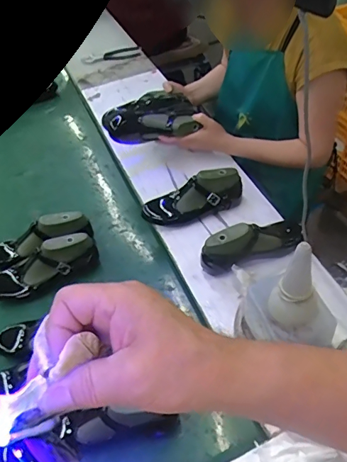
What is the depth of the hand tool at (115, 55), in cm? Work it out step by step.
Edges: (81, 61), (141, 50)
Physical size across the line of sight: about 20.4 cm
Apparent size = sqrt((141 - 81)^2 + (61 - 50)^2) = 61 px
Focal length: about 440 px
Distance = focal length * physical size / apparent size = 440 * 20.4 / 61 = 147.1 cm
